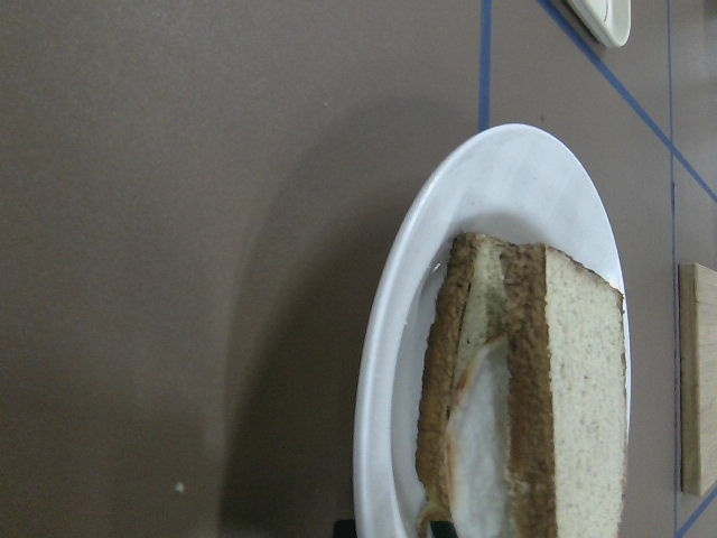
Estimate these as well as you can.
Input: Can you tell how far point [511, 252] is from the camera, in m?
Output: Estimated at 0.188 m.
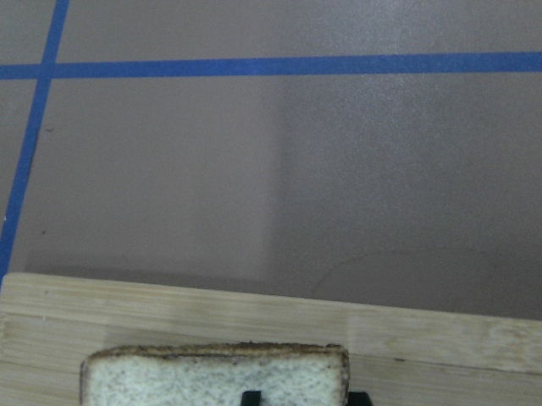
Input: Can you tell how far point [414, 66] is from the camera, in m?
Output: Estimated at 0.193 m.
